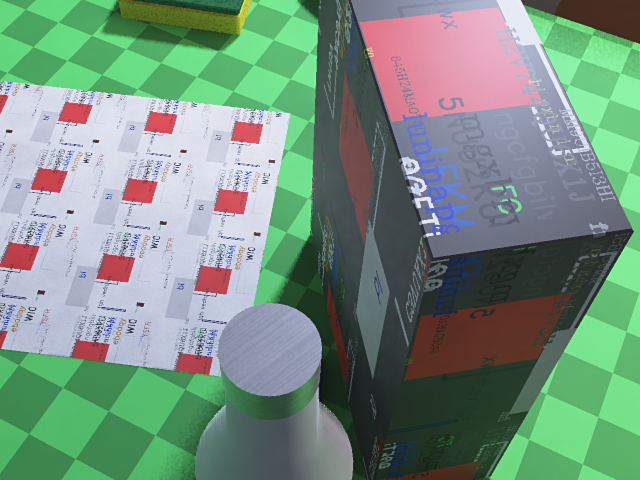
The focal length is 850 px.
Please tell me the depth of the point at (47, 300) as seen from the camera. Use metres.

0.516 m

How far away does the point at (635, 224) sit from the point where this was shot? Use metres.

0.563 m

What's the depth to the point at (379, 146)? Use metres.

0.311 m

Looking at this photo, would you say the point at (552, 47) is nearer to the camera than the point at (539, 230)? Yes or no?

no

